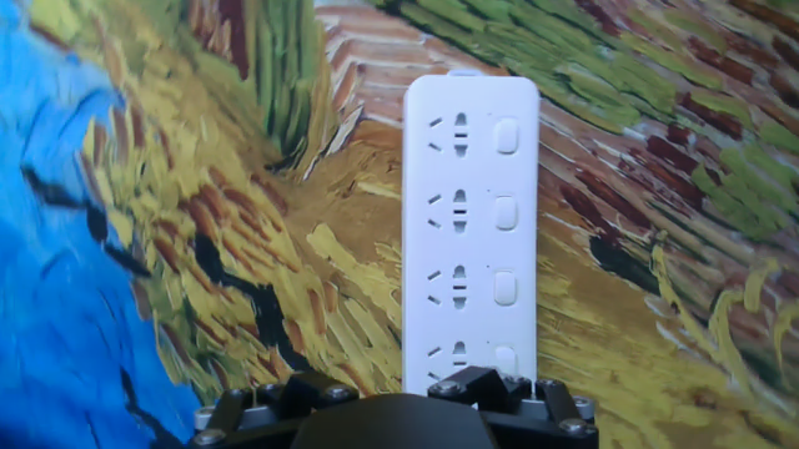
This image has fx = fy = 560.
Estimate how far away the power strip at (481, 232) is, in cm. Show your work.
Actual span ≈ 7.3 cm
Endpoints: (403, 232), (535, 233)
Span in the image = √((535 - 403)² + (233 - 232)²) = 132 px
Depth = focal length × actual span / span in the image = 560 × 7.3 / 132 = 31.0 cm
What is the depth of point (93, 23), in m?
0.312
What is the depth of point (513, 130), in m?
0.307
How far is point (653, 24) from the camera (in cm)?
34.2
